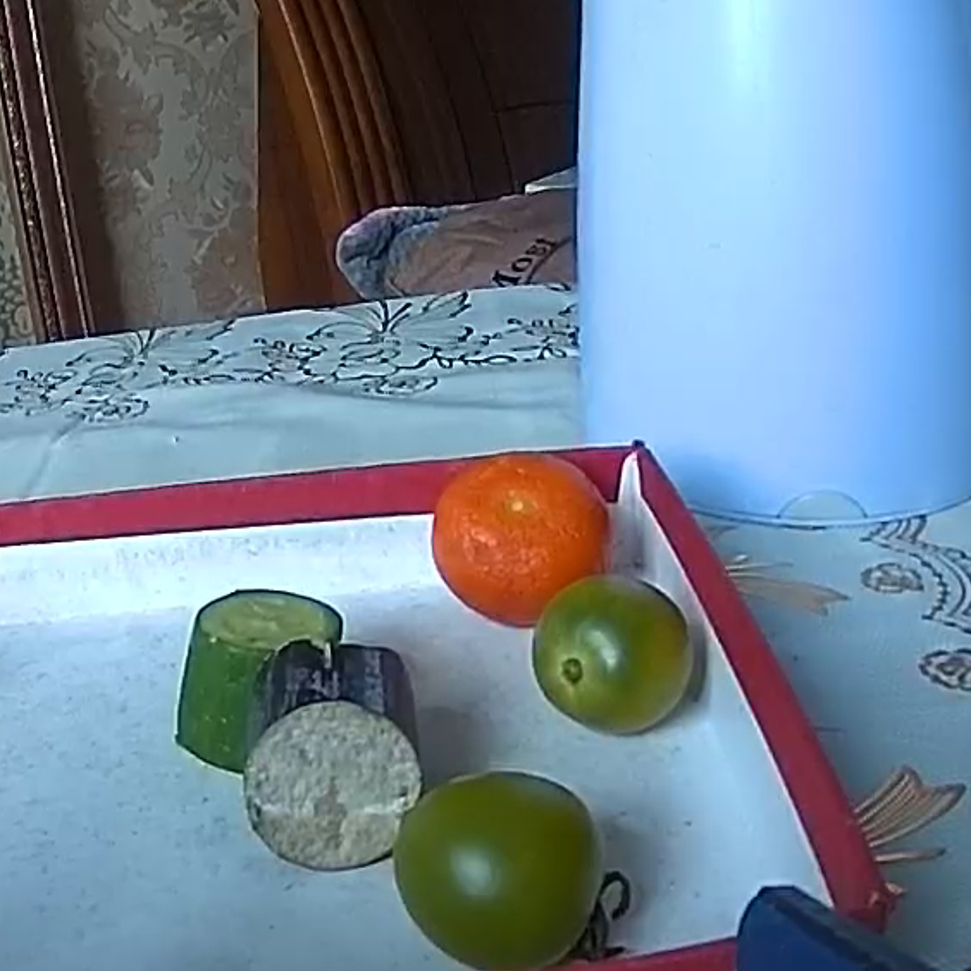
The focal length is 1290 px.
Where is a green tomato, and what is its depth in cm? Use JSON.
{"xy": [500, 856], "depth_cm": 19.7}
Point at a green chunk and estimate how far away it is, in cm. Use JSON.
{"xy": [241, 630], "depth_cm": 26.8}
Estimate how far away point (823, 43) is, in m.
0.316
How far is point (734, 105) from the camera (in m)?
0.334
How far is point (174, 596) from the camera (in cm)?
34.5
